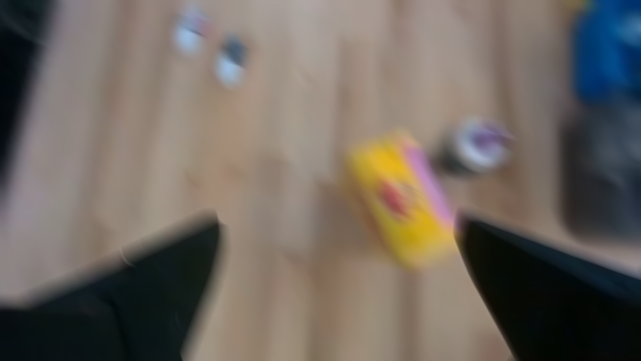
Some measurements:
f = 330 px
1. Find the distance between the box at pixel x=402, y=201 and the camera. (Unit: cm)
approximately 18.5 centimetres
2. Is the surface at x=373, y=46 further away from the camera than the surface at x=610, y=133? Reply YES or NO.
YES
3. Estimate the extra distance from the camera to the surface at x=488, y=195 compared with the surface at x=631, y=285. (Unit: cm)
approximately 24.9 centimetres
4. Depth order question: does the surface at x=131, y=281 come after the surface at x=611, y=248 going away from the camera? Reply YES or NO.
NO
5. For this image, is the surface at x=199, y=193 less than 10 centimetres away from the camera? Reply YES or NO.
NO
